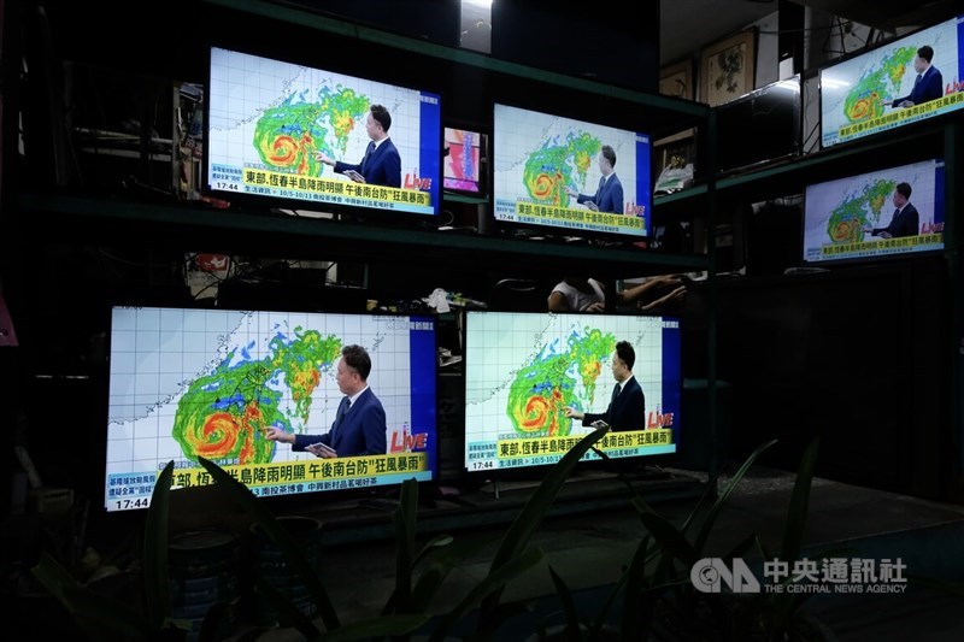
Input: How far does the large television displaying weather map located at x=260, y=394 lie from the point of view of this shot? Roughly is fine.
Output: 215 cm
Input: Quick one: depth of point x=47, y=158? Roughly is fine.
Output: 226 cm
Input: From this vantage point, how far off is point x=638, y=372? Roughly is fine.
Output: 274 cm
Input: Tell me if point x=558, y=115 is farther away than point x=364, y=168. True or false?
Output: true
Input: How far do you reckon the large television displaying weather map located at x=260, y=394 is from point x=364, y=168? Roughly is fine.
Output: 77 cm
